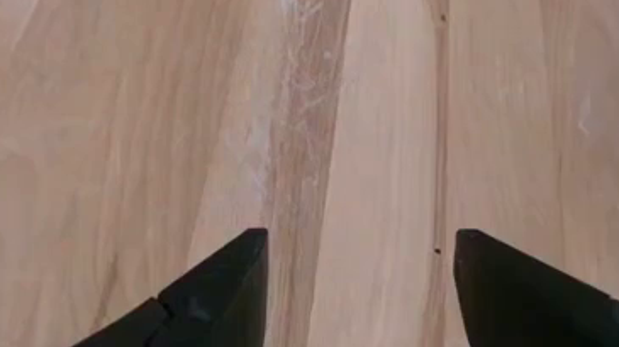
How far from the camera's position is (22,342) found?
0.594 feet

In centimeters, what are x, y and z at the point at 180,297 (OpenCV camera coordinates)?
(-1.7, 1.7, 7.5)

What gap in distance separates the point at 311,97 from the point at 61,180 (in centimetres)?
10.4

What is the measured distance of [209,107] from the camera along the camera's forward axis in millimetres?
226

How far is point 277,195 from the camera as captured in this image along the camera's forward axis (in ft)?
0.693

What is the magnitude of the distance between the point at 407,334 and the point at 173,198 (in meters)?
0.098

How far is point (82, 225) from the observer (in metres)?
0.200

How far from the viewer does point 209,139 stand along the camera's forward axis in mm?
220

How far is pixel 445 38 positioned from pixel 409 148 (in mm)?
63

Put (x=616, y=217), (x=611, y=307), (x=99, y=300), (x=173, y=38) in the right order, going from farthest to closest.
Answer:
(x=173, y=38)
(x=616, y=217)
(x=99, y=300)
(x=611, y=307)

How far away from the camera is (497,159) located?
22.6 cm

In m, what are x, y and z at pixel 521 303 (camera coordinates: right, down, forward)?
(0.030, 0.019, 0.079)

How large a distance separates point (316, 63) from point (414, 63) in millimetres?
44

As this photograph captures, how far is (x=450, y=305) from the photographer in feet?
0.649

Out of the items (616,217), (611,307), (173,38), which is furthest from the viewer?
(173,38)

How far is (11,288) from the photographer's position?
18.8 centimetres

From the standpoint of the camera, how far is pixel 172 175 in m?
0.211

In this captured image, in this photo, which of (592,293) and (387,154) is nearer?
(592,293)

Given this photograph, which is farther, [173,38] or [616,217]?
[173,38]

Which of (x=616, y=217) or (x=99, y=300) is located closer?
(x=99, y=300)

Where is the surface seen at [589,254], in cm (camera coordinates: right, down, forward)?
(10.7, 3.1, 21.0)

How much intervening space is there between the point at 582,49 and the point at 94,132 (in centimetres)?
22.1

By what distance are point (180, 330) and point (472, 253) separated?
0.053m
